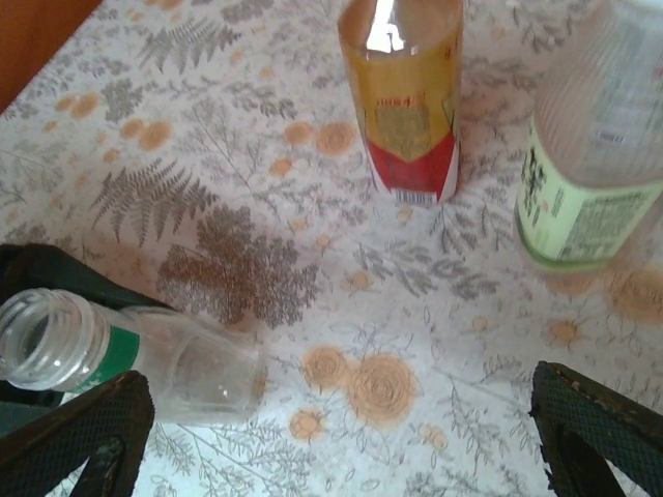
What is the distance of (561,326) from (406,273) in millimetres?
104

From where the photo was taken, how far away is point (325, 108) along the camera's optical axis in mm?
387

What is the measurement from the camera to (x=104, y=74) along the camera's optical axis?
1.737 feet

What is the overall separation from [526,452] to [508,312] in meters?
0.083

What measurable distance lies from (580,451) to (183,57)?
0.550m

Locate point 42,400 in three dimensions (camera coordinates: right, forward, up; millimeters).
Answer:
(-168, 231, -86)

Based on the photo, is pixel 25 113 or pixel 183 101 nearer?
pixel 183 101

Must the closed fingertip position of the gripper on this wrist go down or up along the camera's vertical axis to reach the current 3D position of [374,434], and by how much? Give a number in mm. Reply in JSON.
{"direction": "down", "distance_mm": 83}

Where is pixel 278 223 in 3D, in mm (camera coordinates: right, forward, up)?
(-47, 345, 25)

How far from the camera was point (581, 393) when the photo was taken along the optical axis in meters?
0.075

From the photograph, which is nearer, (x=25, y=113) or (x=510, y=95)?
(x=510, y=95)

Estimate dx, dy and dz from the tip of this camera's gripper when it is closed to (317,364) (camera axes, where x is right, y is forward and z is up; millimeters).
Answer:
(-13, 187, -47)

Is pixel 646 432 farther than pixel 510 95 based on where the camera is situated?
No

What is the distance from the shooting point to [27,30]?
1.996 feet

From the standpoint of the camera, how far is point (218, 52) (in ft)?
1.562

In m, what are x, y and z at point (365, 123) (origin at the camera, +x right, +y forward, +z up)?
(0.020, 0.247, 0.079)

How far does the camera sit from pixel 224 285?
1.094 feet

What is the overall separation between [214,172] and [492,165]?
0.827 feet

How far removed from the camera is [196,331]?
23.7 cm

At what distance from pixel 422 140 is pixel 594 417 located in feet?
0.639

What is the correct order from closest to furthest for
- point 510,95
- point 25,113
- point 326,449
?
point 326,449, point 510,95, point 25,113

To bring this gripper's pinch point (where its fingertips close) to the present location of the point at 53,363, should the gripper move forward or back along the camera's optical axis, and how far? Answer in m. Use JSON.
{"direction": "forward", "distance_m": 0.061}

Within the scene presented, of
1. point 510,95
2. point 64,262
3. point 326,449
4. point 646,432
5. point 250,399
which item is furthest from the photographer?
point 510,95

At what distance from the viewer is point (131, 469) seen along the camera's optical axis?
3.39 inches

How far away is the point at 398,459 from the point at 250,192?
0.814 ft

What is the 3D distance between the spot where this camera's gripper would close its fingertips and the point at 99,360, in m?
0.123

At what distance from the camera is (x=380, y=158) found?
10.60 inches
